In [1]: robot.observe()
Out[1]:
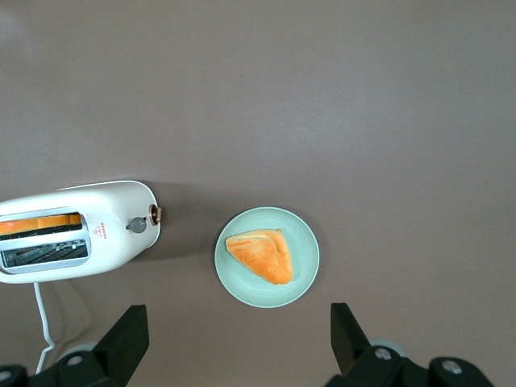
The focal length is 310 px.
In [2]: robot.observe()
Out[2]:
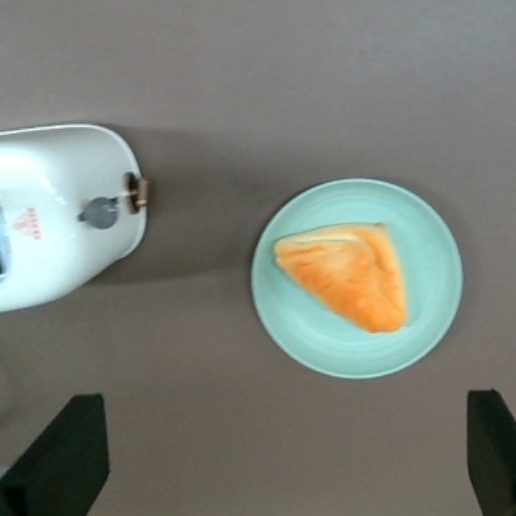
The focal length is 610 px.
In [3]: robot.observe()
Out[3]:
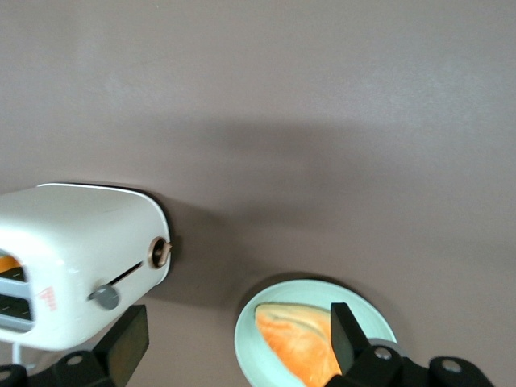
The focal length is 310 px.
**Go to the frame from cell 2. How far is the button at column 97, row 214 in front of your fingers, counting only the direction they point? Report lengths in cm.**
around 30.1 cm

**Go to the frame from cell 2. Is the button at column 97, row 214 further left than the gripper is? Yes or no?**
yes

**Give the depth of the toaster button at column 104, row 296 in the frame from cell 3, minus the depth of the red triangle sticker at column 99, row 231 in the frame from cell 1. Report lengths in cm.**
-17.0 cm

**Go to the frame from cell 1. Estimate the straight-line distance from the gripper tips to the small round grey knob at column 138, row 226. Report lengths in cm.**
around 35.2 cm

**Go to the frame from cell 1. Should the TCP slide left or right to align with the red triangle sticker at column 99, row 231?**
left

